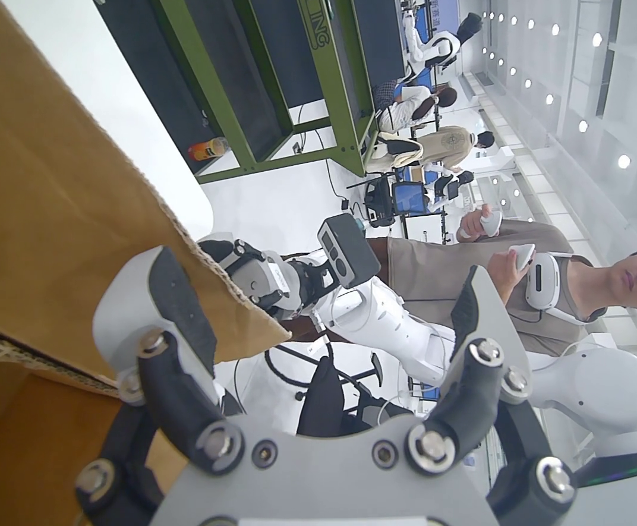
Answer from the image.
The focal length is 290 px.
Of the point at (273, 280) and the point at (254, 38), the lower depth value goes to the point at (273, 280).
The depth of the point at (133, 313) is 79 millimetres.
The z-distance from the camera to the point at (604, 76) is 3553 millimetres.
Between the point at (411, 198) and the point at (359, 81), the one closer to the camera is the point at (359, 81).
